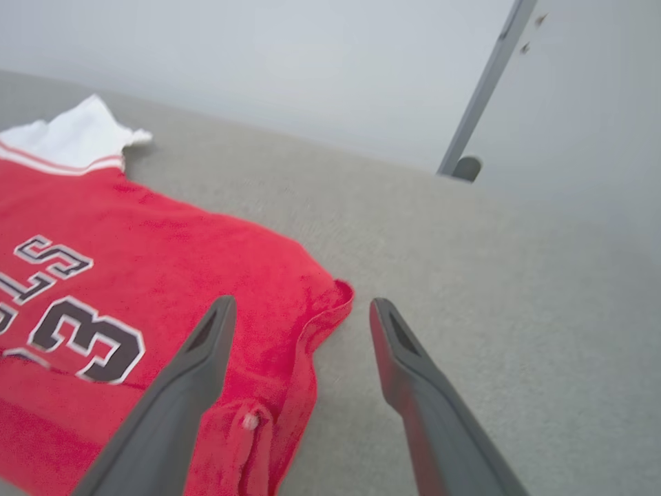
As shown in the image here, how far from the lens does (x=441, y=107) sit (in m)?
0.559

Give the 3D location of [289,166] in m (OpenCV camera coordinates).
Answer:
(-0.046, -0.089, 0.377)

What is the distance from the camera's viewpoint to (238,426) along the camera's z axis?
0.174m

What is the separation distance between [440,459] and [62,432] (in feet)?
0.722

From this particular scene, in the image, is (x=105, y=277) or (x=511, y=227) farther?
(x=511, y=227)

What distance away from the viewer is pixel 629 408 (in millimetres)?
255

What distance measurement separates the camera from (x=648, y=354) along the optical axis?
29.2 centimetres

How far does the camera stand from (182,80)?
0.625 meters

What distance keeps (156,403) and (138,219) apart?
0.263 metres

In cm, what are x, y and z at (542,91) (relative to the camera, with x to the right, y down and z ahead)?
(33.1, -24.4, 57.2)

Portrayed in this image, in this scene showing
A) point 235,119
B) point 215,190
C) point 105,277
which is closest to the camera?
point 105,277

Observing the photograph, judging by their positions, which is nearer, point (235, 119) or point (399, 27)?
point (399, 27)

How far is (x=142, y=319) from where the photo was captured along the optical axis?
22.9 centimetres

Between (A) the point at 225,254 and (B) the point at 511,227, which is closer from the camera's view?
(A) the point at 225,254

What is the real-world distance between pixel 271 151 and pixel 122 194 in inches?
6.56

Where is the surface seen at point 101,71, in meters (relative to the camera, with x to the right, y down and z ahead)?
(-0.454, -0.352, 0.649)

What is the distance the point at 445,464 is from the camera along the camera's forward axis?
6.1 centimetres

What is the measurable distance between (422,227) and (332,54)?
352 mm

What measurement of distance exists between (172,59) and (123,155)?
0.353 meters

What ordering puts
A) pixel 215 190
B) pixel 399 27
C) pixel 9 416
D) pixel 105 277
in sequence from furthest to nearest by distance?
pixel 399 27 > pixel 215 190 > pixel 105 277 > pixel 9 416

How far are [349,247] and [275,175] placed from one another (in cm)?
12.0

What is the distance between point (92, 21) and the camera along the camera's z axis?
58.0cm

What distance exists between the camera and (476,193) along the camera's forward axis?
40.7 cm
